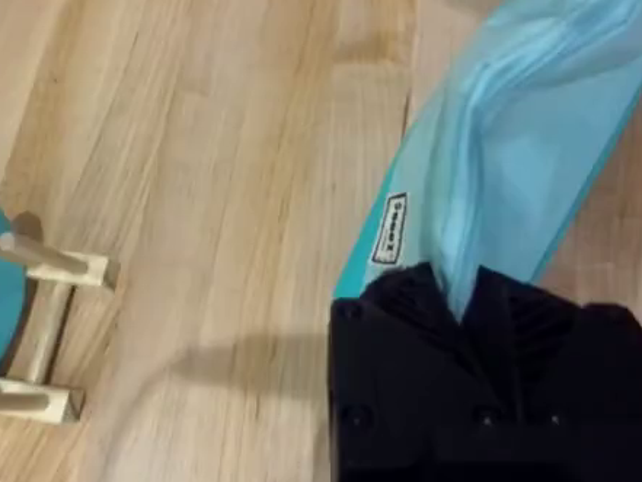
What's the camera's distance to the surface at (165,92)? Roughly 31.6 centimetres
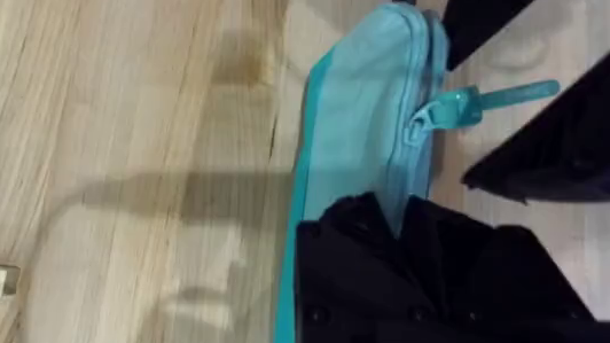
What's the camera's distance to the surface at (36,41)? Roughly 26.9 centimetres
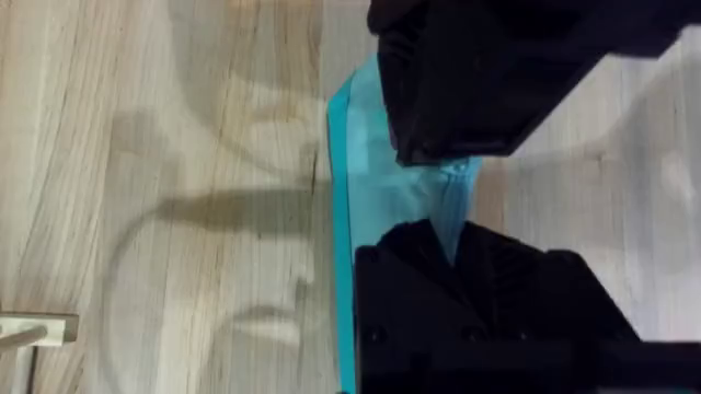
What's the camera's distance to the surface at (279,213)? Roughly 27.1 centimetres
